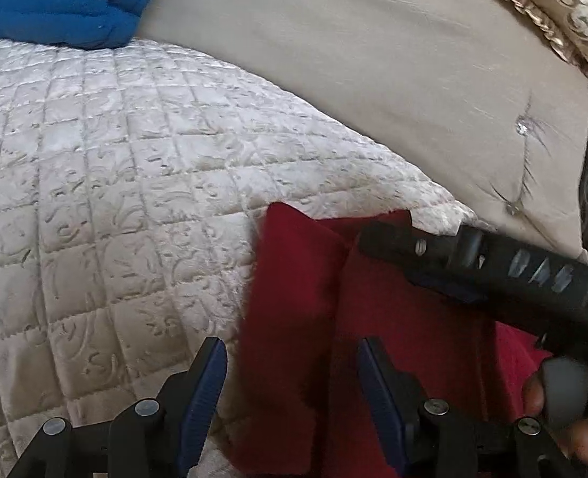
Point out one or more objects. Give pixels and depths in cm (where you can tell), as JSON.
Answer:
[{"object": "quilted cream cover", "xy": [54, 222], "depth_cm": 13.2}, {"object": "dark red garment", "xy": [400, 355]}, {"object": "beige upholstery", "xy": [347, 36], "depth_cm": 29.0}]

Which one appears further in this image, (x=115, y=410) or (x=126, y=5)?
(x=126, y=5)

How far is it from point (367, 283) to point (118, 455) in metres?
0.119

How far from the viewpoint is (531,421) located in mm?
59

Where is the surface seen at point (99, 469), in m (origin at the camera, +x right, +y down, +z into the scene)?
(-0.055, 0.064, 0.063)

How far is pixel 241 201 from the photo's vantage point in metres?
0.195

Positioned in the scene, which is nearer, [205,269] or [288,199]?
[205,269]

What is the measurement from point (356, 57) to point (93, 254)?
305 mm

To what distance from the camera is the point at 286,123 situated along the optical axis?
27.5 cm

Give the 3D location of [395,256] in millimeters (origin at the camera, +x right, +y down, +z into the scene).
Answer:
(43, 7, 134)

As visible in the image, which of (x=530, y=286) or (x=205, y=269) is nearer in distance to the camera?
(x=530, y=286)

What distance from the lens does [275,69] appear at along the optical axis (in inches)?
12.96

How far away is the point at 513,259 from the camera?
8.3cm

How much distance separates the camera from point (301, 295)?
0.144 metres

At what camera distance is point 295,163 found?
24.2cm

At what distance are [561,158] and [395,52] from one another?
23.8cm

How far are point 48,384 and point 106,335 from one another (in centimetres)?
3.5

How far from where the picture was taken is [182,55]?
295 millimetres
